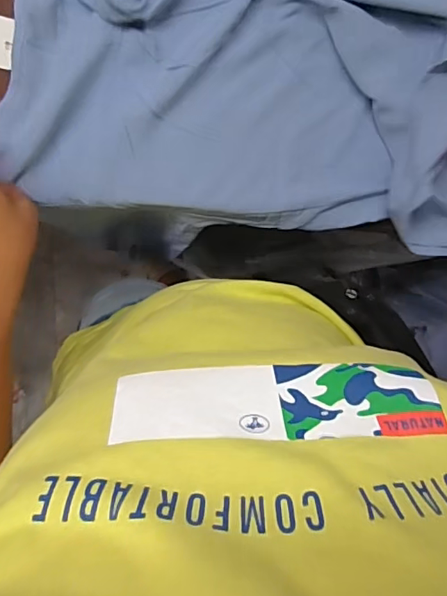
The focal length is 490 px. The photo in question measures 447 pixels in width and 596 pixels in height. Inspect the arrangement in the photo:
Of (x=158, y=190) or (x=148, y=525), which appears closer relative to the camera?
(x=148, y=525)

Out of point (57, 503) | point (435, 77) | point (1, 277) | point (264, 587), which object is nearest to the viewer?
point (264, 587)

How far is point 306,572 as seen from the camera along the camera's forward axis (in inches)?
6.85

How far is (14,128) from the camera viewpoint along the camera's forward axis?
43.9 centimetres

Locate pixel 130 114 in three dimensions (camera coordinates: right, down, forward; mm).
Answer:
(-88, -175, 446)

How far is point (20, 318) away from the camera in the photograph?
51.73 inches

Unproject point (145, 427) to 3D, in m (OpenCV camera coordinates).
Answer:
(-0.033, 0.052, 0.215)

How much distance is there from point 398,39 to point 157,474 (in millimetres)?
430

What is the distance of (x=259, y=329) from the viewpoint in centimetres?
35.1

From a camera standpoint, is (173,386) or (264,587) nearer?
(264,587)

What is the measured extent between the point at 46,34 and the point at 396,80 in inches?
13.06

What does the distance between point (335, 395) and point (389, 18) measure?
37.8 centimetres

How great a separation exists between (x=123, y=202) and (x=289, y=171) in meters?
0.17

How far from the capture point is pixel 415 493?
210 mm

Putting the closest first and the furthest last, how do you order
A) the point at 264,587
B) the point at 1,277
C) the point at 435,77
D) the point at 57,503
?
the point at 264,587 < the point at 57,503 < the point at 1,277 < the point at 435,77

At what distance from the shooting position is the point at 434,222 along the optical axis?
49.0cm

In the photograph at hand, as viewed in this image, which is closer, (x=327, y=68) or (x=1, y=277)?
(x=1, y=277)

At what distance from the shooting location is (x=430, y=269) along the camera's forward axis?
0.99 metres

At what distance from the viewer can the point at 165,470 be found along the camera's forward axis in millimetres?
205

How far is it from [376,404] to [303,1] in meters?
0.39

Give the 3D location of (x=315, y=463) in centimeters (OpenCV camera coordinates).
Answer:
(3.8, 6.7, 21.5)

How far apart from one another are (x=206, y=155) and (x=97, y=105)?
113mm

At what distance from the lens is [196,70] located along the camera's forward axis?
444mm
